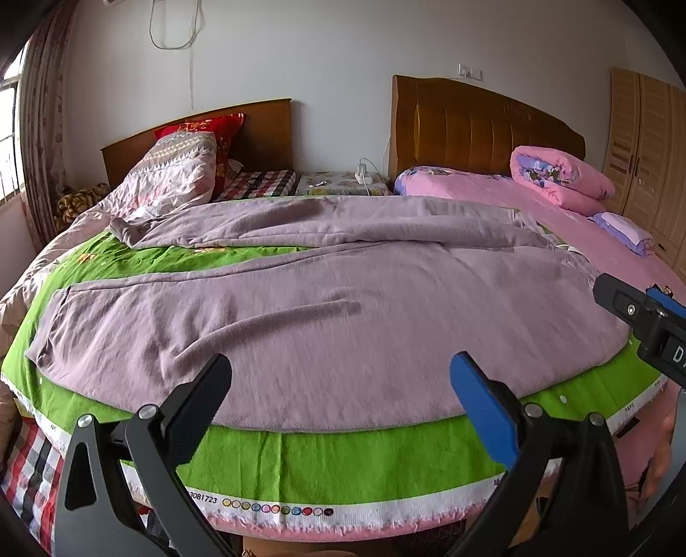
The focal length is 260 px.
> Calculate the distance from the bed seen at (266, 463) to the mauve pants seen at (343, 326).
Roughly 5.8 inches.
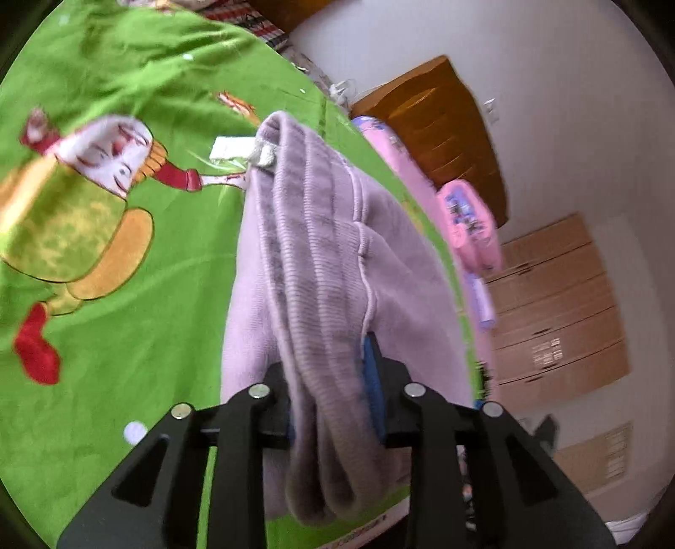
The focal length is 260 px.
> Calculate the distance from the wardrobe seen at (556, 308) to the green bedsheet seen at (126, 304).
Roughly 139.0 inches.
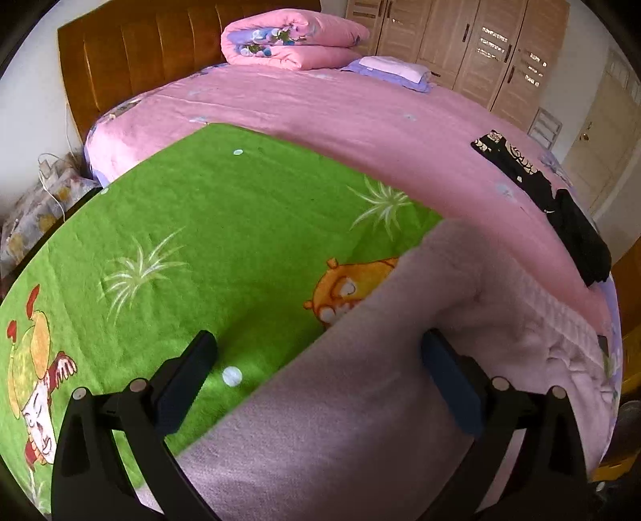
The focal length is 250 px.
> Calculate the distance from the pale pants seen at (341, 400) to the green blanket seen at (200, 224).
Roughly 4.5 inches.
